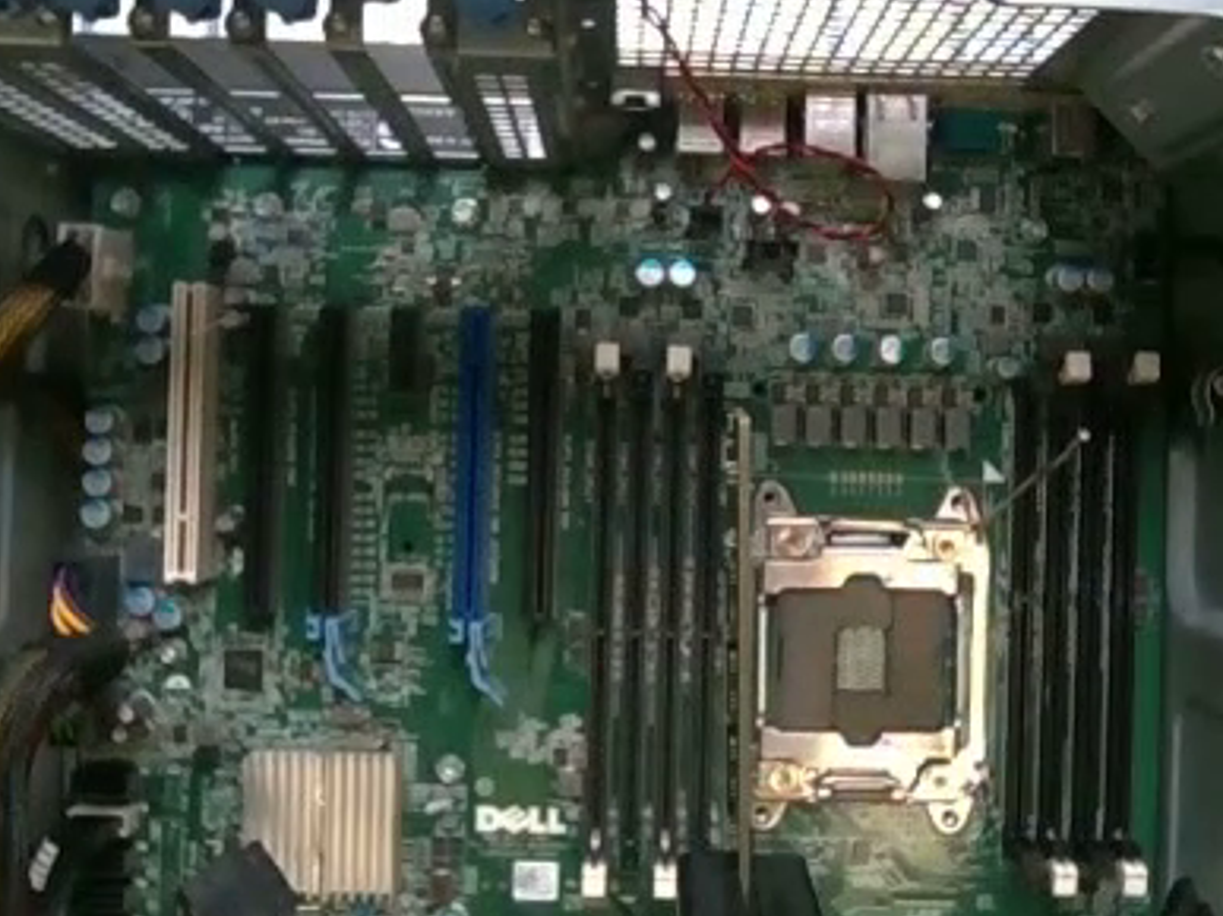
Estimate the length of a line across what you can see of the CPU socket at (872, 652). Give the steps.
True size ≈ 8.2 cm
Opposite edges: (872, 519), (872, 797)
Apparent size = 797 − 519 = 278 px
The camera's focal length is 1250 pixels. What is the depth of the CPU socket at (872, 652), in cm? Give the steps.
Depth = focal length × true size / apparent size = 1250 × 8.2 / 278 = 36.9 cm
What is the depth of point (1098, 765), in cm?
37.2
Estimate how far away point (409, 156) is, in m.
0.36
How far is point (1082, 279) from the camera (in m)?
0.37
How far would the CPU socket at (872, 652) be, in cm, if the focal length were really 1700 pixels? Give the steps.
Depth = focal length × true size / apparent size = 1700 × 8.2 / 278 = 50.1 cm
